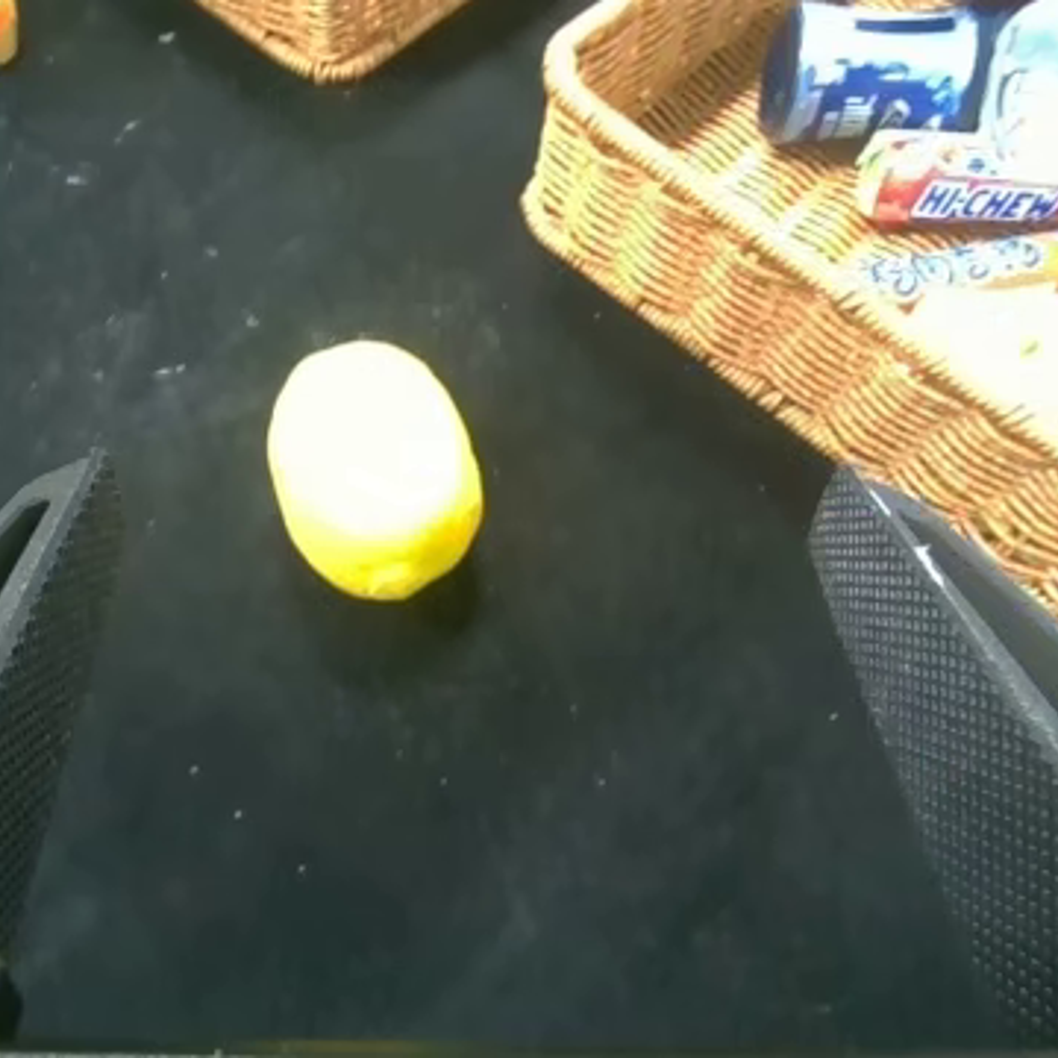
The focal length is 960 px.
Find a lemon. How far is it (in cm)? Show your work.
Position in the image: (377, 468)
Opposite edges: (336, 345), (411, 595)
Span in pixels = √((411 − 336)² + (595 − 345)²) = 261 px
Actual span ≈ 8.1 cm
Depth = focal length × actual span / span in pixels = 960 × 8.1 / 261 = 29.8 cm
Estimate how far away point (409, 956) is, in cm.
26.6
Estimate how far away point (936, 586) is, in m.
0.101
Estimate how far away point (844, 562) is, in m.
0.122
